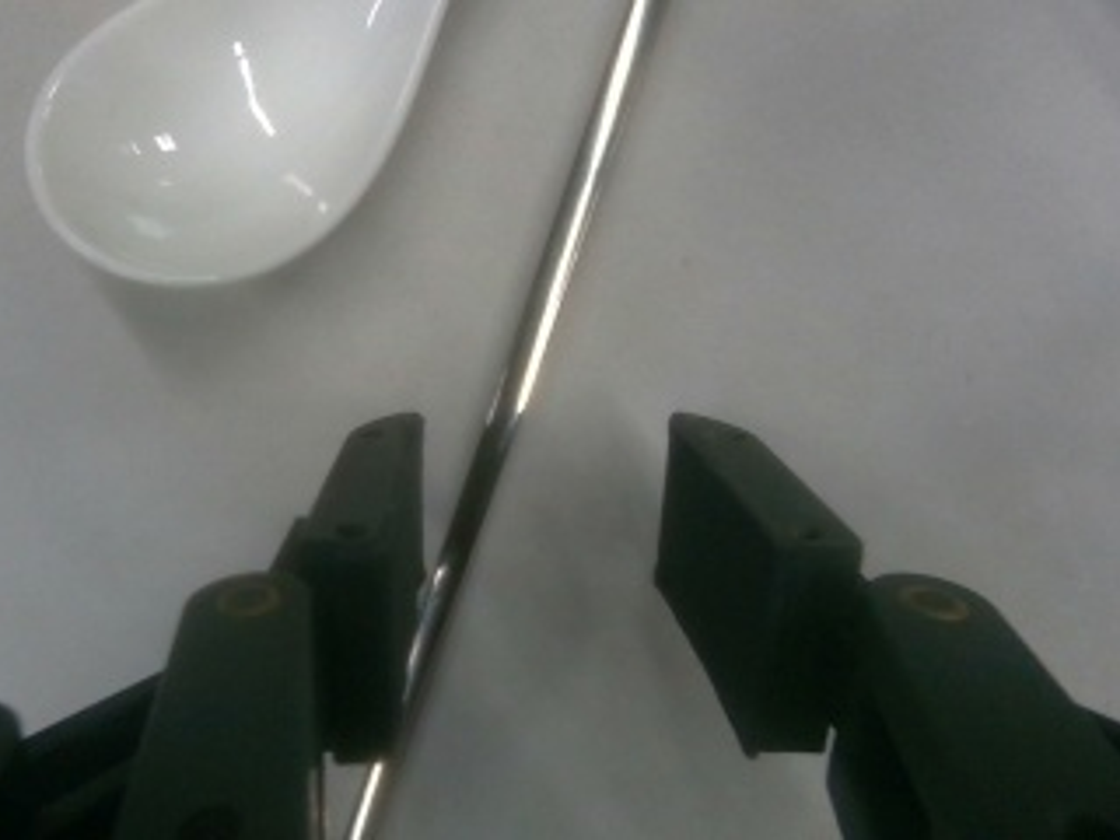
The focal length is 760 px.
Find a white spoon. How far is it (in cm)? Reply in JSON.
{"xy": [208, 134], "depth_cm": 12.0}
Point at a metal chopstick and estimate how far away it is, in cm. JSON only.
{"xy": [558, 264], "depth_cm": 12.0}
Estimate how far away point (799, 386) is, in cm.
11.9
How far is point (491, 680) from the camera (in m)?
0.12
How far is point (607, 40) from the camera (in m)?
0.12
